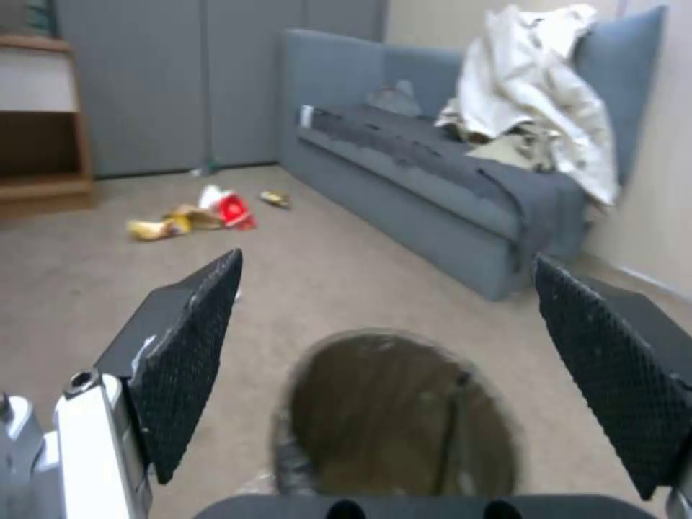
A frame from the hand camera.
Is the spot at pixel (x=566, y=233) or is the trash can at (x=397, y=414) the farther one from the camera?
spot at pixel (x=566, y=233)

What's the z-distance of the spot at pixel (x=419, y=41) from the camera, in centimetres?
185.9

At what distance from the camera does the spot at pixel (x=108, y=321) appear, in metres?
0.789

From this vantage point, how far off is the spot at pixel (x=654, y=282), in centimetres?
129.2

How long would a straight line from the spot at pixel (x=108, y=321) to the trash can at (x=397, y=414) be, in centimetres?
69.3

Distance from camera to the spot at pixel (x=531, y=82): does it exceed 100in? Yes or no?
no

